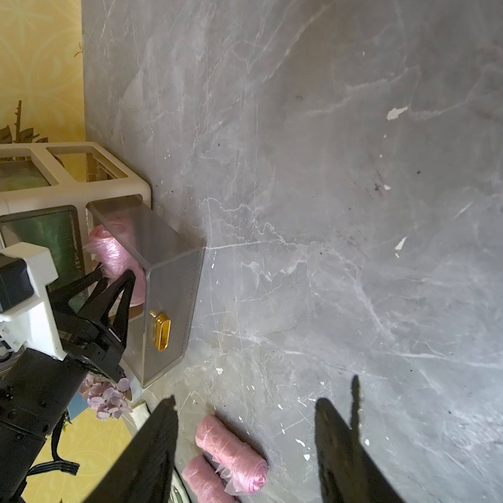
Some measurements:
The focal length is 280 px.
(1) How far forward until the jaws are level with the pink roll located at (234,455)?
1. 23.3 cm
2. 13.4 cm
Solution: 2
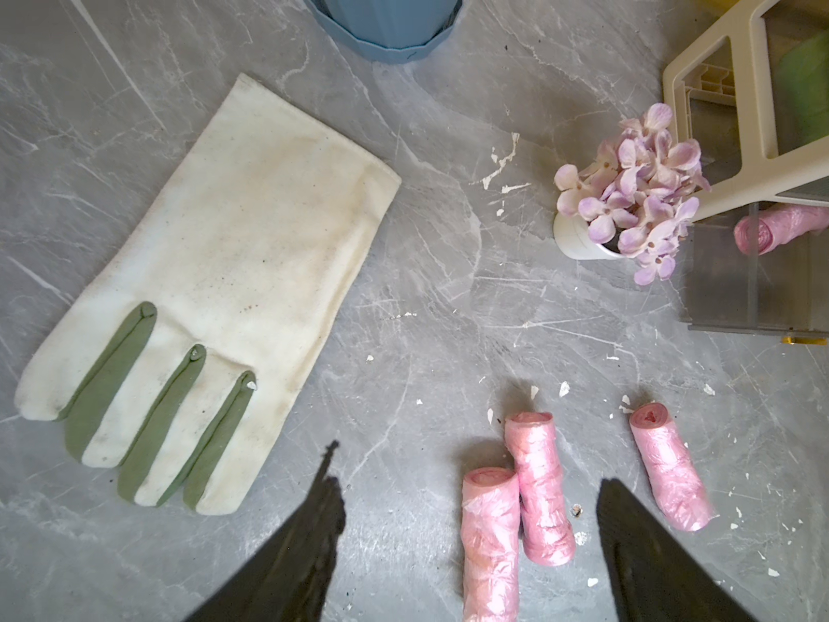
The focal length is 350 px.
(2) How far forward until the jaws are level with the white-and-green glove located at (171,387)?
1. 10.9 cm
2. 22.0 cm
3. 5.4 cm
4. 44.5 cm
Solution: 1
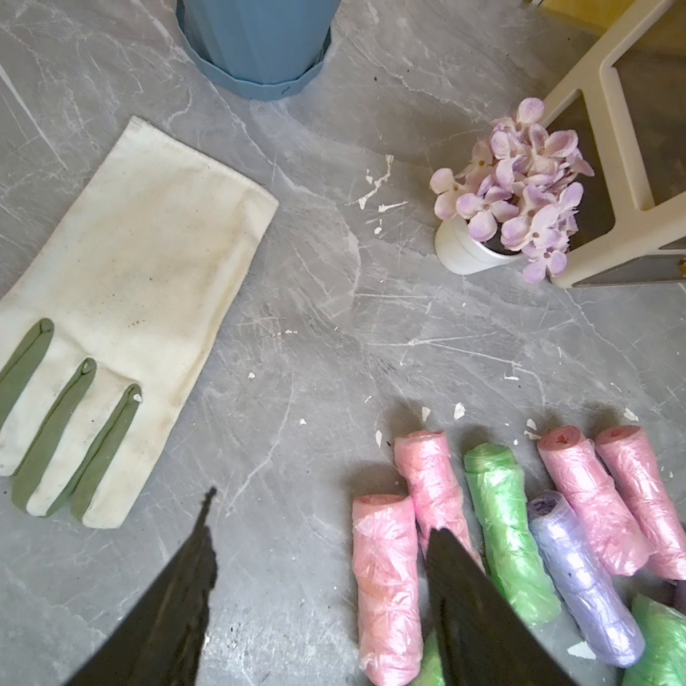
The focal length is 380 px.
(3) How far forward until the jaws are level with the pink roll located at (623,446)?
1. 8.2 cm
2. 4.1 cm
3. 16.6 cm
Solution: 3
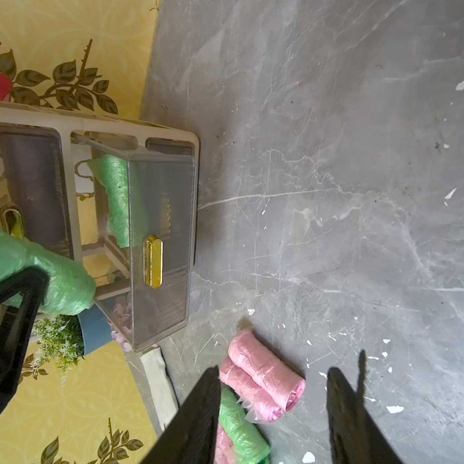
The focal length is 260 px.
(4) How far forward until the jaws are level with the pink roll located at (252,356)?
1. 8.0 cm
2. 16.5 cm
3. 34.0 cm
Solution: 2
